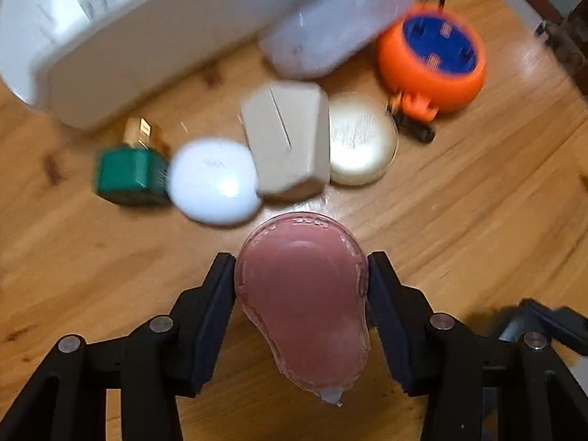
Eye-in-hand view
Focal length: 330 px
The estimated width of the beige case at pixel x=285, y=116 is 4.2 cm.
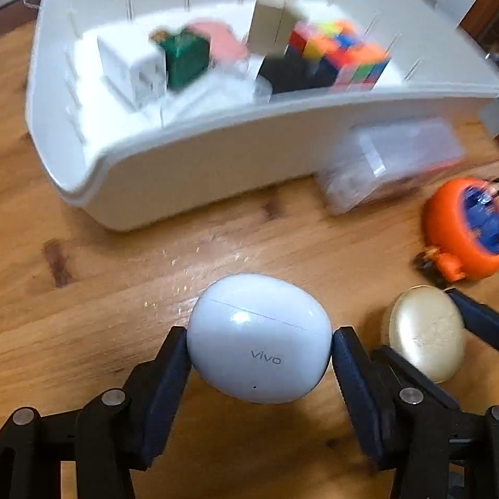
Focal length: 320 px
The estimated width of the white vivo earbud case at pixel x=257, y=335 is 4.9 cm.
